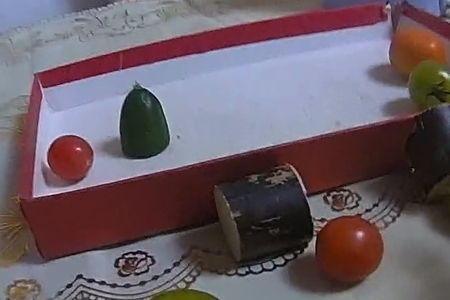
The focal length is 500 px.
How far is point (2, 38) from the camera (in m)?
0.65
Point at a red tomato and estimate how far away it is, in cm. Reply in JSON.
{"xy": [69, 157], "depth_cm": 27.5}
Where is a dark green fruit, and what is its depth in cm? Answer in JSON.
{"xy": [144, 127], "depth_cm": 28.6}
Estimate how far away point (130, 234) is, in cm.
23.0
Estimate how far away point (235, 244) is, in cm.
20.2
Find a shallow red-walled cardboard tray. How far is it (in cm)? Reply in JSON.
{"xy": [106, 215], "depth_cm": 22.2}
